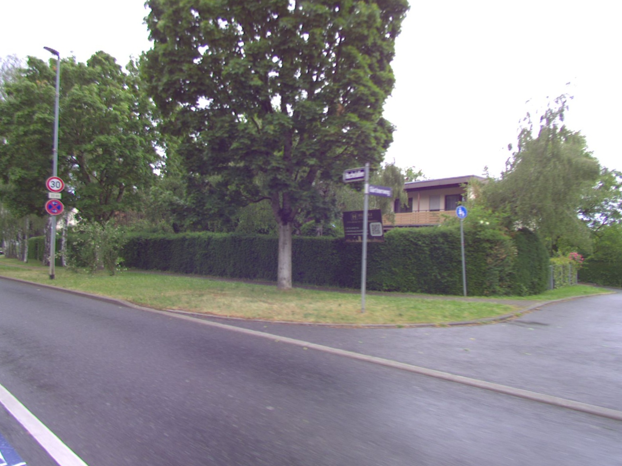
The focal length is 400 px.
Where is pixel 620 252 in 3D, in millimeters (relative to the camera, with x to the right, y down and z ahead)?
(26433, 1642, 34711)

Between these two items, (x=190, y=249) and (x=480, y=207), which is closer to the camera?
(x=480, y=207)

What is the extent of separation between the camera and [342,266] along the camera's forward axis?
15.7 meters

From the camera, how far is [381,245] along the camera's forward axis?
14760 mm

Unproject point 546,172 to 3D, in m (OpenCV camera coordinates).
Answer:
(8.69, -2.17, 14.94)

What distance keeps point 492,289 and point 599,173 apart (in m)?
5.51

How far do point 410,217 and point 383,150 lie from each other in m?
18.0

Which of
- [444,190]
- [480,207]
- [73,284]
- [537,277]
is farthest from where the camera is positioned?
[444,190]

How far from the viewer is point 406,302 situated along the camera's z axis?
432 inches

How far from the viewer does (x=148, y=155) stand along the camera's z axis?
23.8m

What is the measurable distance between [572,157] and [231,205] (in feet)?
41.4

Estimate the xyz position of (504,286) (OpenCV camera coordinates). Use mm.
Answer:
(7501, 2033, 15622)

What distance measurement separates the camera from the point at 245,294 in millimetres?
11971

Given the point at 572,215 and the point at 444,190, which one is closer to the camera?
the point at 572,215

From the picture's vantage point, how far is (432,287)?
1467cm

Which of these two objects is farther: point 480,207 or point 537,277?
point 537,277

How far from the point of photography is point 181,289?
13.4 metres

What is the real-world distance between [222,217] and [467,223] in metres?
10.2

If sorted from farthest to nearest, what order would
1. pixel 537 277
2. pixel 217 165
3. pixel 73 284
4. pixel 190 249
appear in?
pixel 190 249
pixel 537 277
pixel 73 284
pixel 217 165

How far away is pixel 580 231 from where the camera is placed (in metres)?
14.7

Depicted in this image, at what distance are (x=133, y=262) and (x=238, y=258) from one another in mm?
11164

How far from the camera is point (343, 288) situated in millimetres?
15717

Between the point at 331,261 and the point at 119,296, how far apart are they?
817 centimetres
